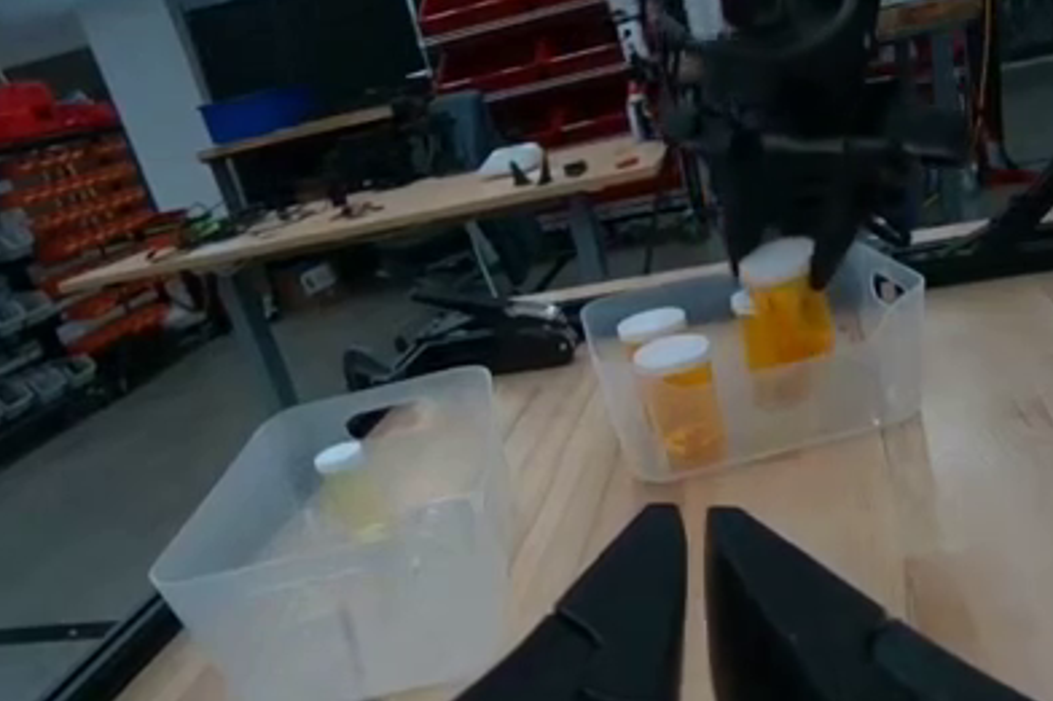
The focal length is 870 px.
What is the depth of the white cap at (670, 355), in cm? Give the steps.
Actual size ~ 4.4 cm
Edges: (634, 363), (707, 348)
Size in pixels = sqrt((707 - 634)**2 + (363 - 348)**2) = 75 px
Distance = focal length * actual size / size in pixels = 870 * 4.4 / 75 = 51.0 cm
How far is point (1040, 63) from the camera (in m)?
4.995
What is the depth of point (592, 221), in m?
2.634
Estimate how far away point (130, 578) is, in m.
2.464
